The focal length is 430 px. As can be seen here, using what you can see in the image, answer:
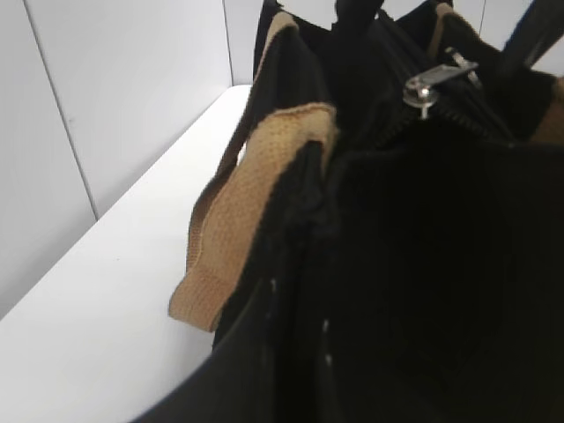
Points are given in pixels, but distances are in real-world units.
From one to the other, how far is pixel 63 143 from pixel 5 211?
0.193 ft

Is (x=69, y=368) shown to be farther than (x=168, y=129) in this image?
No

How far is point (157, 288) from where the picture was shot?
25.2 centimetres

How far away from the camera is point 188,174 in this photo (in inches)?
14.11

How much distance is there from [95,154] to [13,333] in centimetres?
13.9

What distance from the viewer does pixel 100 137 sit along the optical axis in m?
0.321

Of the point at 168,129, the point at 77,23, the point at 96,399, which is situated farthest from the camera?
the point at 168,129

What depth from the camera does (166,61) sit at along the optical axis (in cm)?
39.6

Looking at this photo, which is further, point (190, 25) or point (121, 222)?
point (190, 25)

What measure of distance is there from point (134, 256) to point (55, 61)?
13.1 centimetres

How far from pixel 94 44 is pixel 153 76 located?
0.255 ft

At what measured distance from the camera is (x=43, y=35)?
262 millimetres

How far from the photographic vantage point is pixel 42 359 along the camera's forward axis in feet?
0.697

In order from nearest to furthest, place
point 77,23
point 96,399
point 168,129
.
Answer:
point 96,399 < point 77,23 < point 168,129

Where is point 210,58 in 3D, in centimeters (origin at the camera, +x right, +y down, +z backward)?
(-8.3, -15.8, -48.6)

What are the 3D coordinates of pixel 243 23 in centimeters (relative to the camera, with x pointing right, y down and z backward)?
(-4.9, -21.2, -52.4)

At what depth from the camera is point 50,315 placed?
23.5cm

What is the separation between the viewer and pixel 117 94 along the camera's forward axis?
0.336 metres

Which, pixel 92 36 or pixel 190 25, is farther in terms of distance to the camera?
pixel 190 25

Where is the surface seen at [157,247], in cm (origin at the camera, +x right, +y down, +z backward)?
(-8.3, 3.1, -28.2)

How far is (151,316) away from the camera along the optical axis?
0.770 ft

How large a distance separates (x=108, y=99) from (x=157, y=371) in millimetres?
209

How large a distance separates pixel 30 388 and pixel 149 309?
0.063 metres
